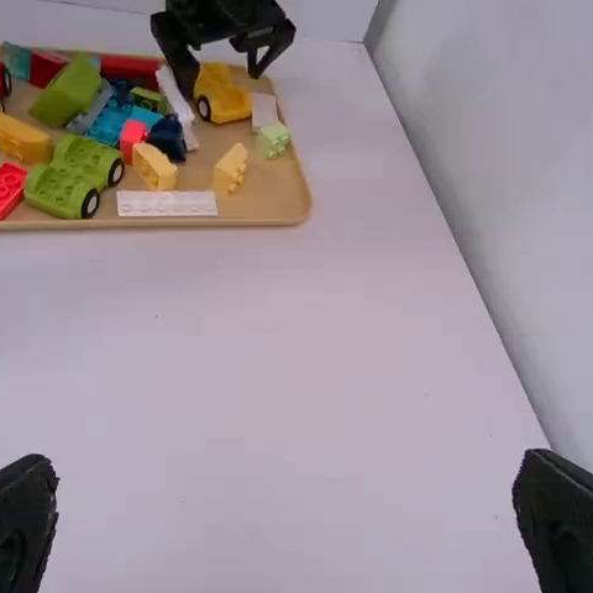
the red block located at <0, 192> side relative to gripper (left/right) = Left
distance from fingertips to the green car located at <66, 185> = 420 millimeters
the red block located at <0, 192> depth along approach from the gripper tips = 361 millimeters
